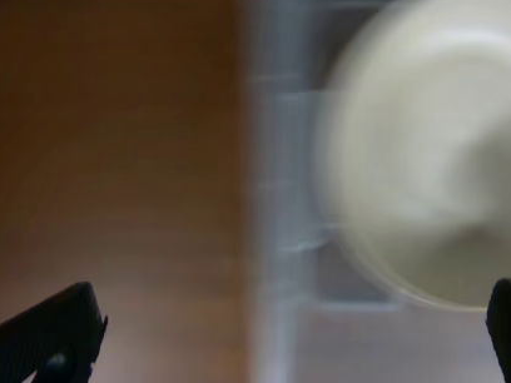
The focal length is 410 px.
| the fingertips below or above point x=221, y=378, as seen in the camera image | above |
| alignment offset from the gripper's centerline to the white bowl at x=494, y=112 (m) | 0.142 to the right, then 0.027 down |
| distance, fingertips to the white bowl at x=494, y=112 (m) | 0.255 |
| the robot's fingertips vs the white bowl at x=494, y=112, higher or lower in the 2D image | lower |
